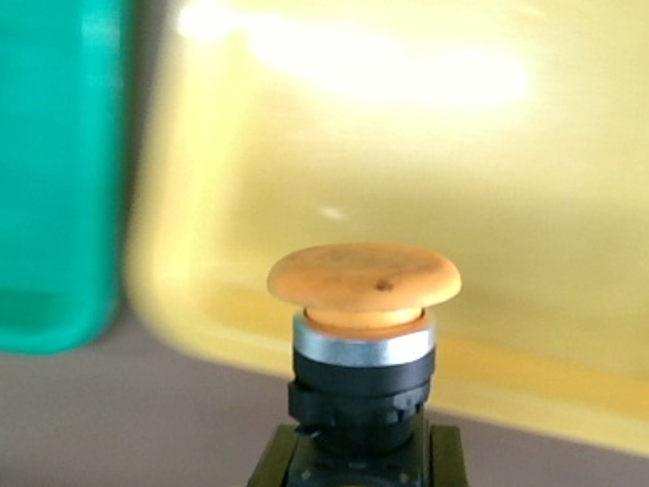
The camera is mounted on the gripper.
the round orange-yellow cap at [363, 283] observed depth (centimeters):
13.3
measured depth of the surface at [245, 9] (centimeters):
26.3
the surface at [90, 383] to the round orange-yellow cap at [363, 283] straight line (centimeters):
22.4
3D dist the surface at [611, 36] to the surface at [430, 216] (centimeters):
10.8
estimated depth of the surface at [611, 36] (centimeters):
26.0
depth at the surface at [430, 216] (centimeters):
28.2
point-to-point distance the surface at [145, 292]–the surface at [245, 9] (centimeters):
12.1
